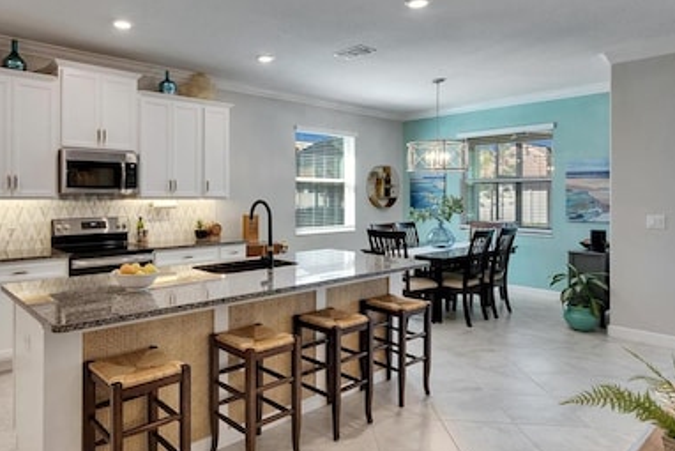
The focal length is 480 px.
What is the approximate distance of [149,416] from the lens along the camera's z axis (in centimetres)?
229

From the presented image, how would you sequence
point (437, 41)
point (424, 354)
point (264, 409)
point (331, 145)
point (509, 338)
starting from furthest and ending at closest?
point (331, 145), point (509, 338), point (437, 41), point (424, 354), point (264, 409)

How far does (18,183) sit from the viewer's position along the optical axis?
11.8ft

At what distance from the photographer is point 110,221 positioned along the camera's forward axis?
14.5ft

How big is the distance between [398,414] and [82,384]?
6.69 ft

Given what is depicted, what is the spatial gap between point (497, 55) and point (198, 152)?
3.12 m

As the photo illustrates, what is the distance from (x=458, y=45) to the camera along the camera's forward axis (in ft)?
14.8

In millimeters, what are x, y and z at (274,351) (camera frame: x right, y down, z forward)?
(-342, 641, 2540)

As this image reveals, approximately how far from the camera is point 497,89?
6.50m

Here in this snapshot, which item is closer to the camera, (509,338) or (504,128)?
(509,338)

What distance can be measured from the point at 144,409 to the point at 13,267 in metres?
1.96

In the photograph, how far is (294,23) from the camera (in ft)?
12.2

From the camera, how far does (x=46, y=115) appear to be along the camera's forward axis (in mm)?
3713

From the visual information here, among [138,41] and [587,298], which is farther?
[587,298]

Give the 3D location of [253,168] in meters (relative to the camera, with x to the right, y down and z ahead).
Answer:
(-1.07, -0.71, 5.93)

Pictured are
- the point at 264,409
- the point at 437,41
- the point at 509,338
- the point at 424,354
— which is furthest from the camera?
the point at 509,338

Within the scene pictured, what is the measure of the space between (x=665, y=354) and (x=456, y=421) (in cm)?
264

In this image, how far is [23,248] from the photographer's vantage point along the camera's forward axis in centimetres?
387

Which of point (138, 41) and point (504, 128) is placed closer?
point (138, 41)

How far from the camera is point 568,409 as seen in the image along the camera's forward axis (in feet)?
11.7

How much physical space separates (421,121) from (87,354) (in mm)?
6897

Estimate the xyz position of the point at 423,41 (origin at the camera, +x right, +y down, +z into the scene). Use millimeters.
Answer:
(717, -1621, 4345)

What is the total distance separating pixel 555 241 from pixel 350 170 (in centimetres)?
283
